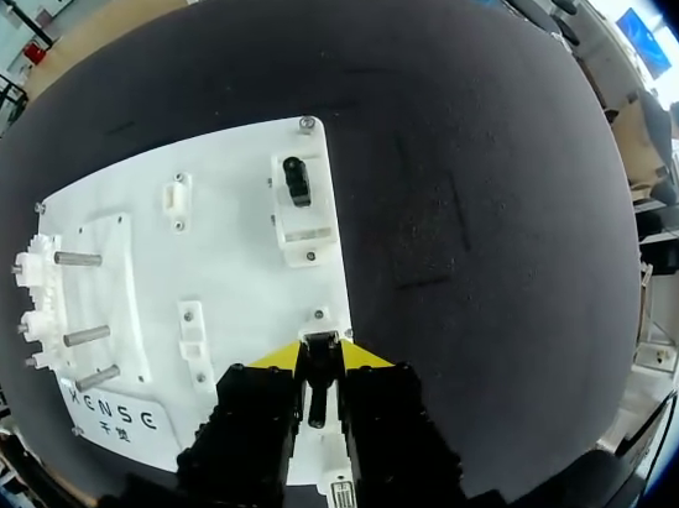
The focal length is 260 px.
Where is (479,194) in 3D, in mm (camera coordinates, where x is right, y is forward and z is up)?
(98, 162, 41)

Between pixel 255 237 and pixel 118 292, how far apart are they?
0.352 feet

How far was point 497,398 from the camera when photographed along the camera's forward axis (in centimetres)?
15.5

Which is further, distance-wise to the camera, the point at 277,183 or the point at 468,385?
the point at 468,385

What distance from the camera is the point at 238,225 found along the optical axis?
0.465 feet

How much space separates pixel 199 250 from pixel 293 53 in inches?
6.46

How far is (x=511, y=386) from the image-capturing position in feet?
0.514

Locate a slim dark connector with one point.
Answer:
(316, 394)

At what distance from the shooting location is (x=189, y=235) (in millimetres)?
139

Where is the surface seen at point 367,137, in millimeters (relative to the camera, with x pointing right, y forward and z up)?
(19, 159, 76)

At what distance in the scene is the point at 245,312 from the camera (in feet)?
0.457

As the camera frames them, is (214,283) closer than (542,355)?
Yes

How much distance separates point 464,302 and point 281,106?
0.590ft

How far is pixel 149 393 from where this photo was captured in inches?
5.08

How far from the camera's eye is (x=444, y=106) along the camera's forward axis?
165 mm

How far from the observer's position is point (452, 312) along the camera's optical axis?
15.6 centimetres

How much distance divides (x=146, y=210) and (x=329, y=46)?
18.6 cm
